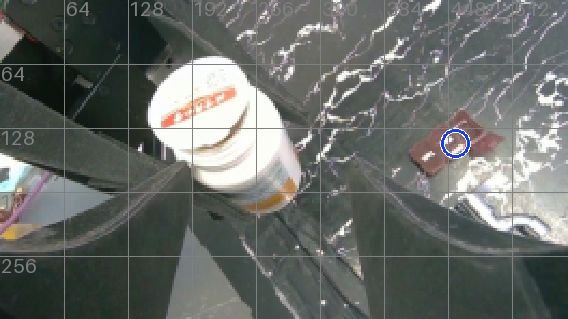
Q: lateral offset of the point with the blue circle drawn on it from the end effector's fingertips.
0.227 meters right.

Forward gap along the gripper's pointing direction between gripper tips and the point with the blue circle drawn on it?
0.180 meters.

